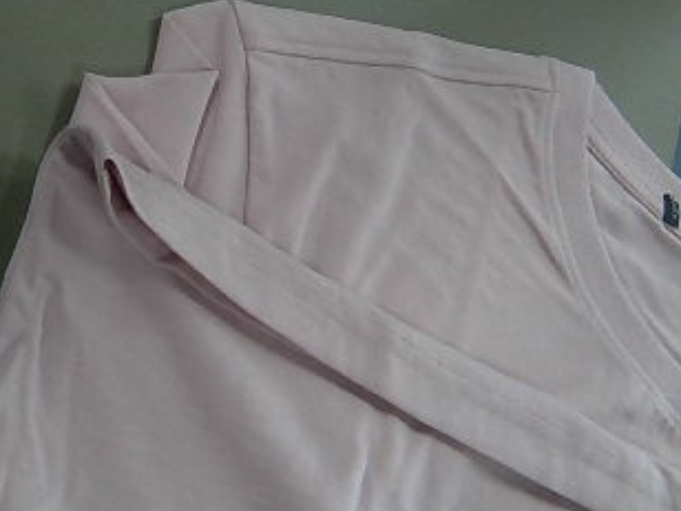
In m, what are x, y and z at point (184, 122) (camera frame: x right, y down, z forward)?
(-0.044, -0.037, 0.284)

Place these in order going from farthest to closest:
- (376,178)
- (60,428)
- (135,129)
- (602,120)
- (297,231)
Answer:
(602,120)
(376,178)
(297,231)
(135,129)
(60,428)

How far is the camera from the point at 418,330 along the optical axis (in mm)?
316

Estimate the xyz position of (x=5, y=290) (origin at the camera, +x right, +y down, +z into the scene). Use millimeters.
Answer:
(-81, 9, 247)

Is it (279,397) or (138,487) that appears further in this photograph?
(279,397)

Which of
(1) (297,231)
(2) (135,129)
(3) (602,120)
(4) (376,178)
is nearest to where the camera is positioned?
(2) (135,129)

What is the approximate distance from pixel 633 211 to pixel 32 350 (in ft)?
0.76

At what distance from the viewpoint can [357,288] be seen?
0.31 meters

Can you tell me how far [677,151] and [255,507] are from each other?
229 millimetres

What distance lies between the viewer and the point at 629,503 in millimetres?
352

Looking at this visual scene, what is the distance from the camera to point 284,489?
0.919 feet

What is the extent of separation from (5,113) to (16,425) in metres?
0.08

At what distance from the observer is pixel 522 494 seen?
1.074 feet

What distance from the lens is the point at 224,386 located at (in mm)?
276

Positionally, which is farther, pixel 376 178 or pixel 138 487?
pixel 376 178

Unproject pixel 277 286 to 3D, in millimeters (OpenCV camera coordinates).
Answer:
(-18, 9, 290)

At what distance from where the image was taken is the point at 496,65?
1.182 ft

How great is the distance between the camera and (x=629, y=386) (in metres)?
0.36

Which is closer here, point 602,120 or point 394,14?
point 394,14

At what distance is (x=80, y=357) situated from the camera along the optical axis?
0.25 meters

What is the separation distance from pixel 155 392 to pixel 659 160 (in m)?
0.23

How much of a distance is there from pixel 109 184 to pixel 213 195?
3.2 centimetres

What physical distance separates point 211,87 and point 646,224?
7.15 inches
